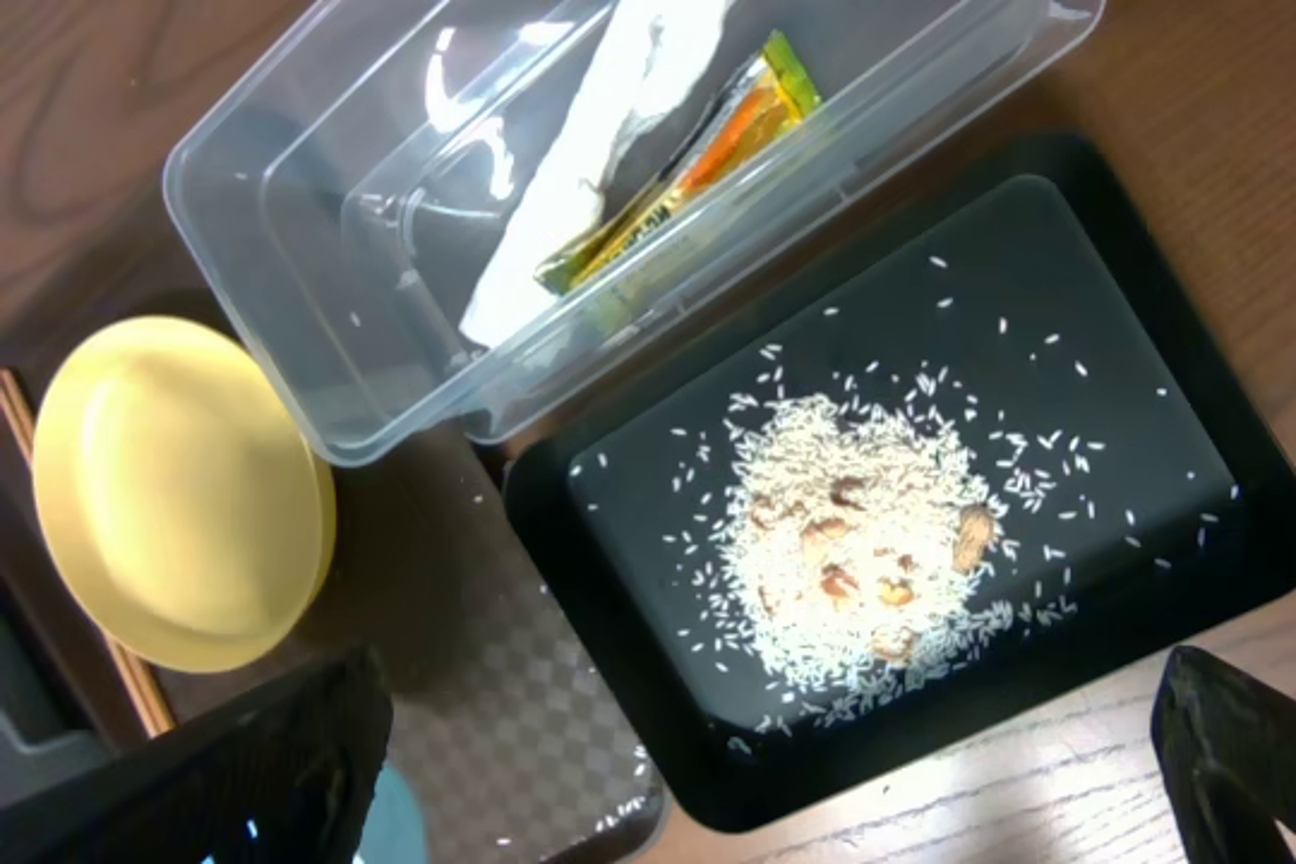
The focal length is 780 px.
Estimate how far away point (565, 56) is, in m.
0.330
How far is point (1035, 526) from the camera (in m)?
0.318
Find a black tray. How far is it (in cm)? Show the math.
Pixel: (1038, 241)
Endpoints: (612, 690), (1206, 332)
Span in pixels = sqrt((1206 - 612)^2 + (690 - 332)^2) = 694 px
Actual span ≈ 28.3 cm
Distance = focal length * actual span / span in pixels = 780 * 28.3 / 694 = 31.8 cm
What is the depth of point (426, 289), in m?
0.367
